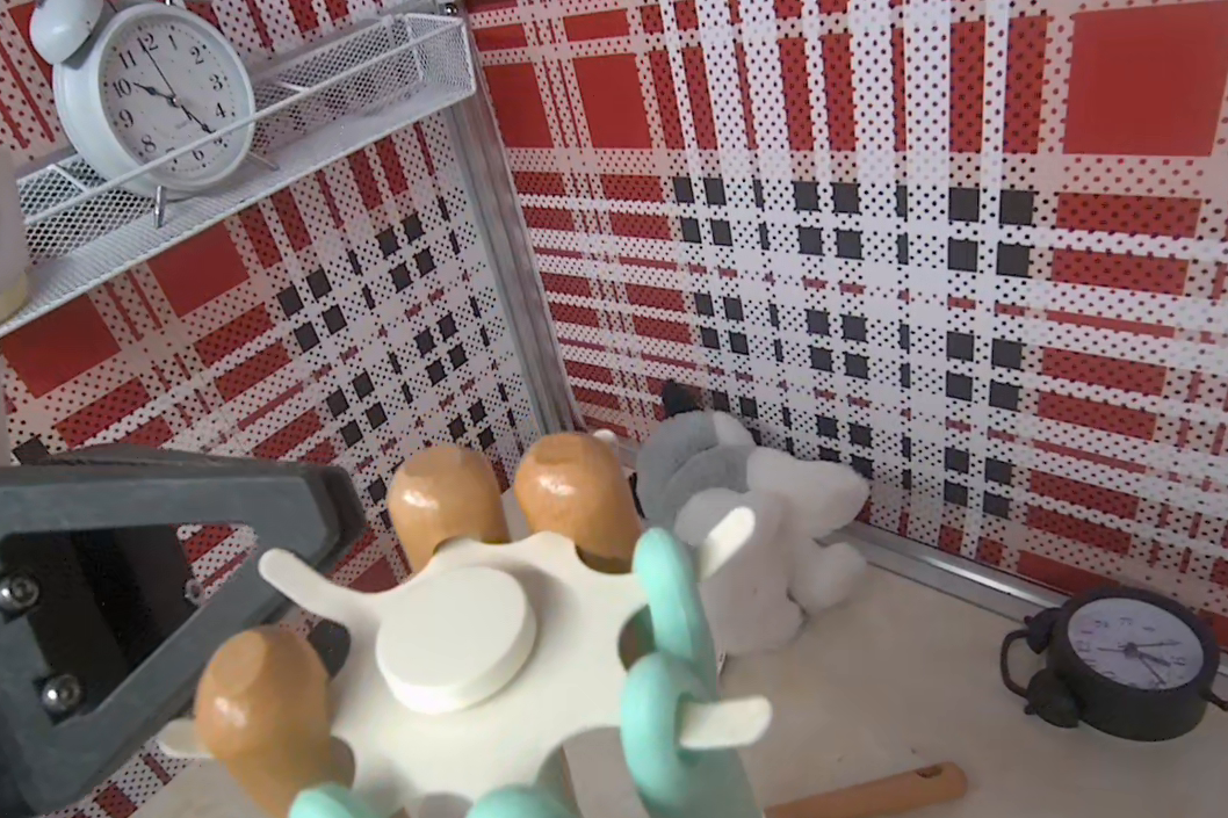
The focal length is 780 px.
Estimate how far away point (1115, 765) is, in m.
0.482
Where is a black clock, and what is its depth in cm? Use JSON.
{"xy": [1126, 644], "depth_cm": 50.1}
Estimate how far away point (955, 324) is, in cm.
55.2
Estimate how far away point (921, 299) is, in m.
0.560
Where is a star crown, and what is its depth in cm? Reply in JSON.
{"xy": [457, 636], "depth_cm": 13.4}
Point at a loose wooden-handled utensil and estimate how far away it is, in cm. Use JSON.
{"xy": [867, 795], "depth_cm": 49.5}
